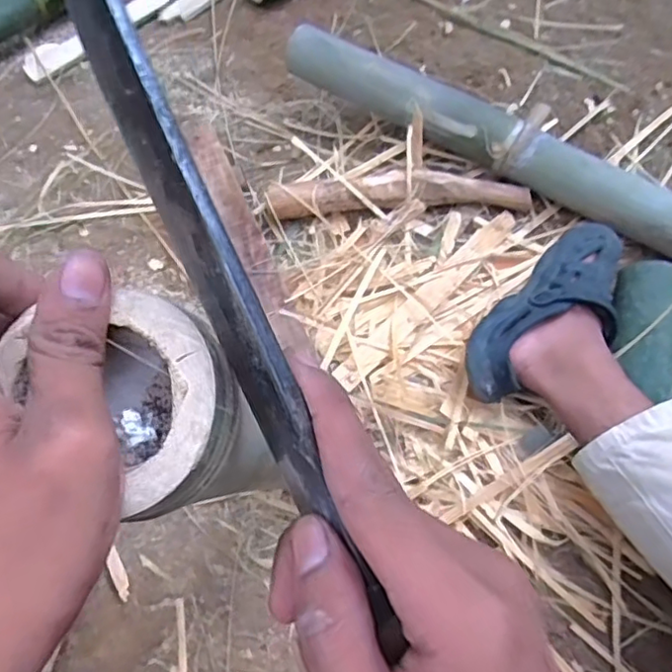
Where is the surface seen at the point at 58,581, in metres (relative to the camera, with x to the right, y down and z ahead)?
(-0.069, 0.061, 0.155)

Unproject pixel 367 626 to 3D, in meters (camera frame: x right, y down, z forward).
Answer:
(0.009, 0.081, 0.173)

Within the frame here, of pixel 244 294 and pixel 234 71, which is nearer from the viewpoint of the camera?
pixel 244 294

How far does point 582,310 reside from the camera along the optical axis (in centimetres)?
65.9

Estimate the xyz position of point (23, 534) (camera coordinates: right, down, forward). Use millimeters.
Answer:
(-76, 48, 151)

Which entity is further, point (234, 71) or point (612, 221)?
point (234, 71)

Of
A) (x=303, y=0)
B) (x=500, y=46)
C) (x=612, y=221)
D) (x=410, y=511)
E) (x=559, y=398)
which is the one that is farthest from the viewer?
(x=303, y=0)

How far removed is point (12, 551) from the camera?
0.489 ft

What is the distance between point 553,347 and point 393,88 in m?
0.423

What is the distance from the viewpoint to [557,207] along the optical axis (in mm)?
844

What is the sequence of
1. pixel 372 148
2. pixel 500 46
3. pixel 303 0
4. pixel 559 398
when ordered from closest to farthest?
pixel 559 398 → pixel 372 148 → pixel 500 46 → pixel 303 0

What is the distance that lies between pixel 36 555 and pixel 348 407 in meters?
0.088

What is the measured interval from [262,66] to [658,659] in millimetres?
999

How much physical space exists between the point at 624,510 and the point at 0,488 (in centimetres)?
54.1

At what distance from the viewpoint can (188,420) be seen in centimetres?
18.7

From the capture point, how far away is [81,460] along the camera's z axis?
16.0cm

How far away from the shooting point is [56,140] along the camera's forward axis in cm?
96.7

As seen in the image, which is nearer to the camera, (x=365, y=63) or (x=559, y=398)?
(x=559, y=398)

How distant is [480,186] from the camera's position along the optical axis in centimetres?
83.2

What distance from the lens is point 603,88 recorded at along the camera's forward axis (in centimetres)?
96.4

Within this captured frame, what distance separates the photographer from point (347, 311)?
2.415 ft

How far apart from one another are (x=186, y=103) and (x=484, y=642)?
40.49 inches

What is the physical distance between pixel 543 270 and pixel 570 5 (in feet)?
2.140
